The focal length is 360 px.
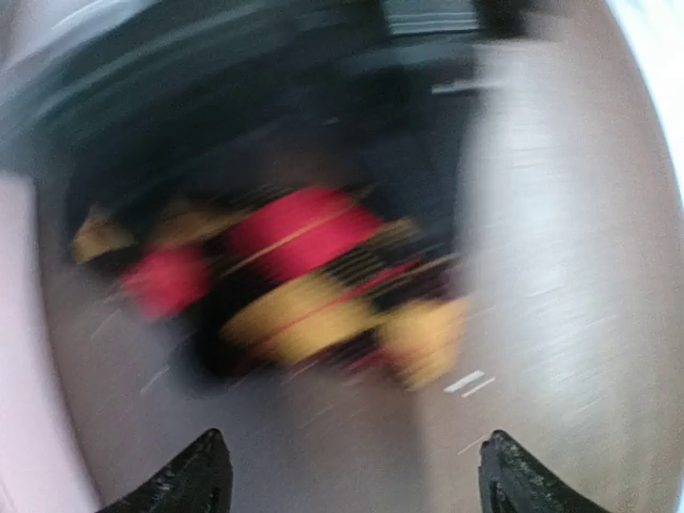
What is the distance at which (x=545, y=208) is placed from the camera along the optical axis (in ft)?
0.427

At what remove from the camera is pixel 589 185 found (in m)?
0.126

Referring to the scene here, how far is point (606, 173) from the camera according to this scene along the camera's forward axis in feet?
0.408

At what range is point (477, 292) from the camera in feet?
0.448

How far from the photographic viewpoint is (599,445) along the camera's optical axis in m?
0.128

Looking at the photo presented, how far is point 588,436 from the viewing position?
0.129 metres

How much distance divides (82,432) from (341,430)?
184 millimetres

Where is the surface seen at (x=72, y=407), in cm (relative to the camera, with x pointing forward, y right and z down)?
(17.9, -18.8, 9.4)

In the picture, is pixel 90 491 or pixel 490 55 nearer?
pixel 490 55

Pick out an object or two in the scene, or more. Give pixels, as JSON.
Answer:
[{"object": "argyle socks", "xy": [299, 273]}]

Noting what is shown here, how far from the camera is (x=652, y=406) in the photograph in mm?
123

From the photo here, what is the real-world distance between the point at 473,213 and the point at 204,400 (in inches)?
5.91

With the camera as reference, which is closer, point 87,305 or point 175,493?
point 175,493

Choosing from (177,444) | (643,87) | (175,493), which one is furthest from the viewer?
(177,444)

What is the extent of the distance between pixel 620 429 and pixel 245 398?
0.591 ft

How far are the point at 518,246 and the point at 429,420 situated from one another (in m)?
0.081

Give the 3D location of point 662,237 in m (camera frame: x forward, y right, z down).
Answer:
(0.120, 0.140, -0.013)

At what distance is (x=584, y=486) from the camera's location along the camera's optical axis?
0.426ft
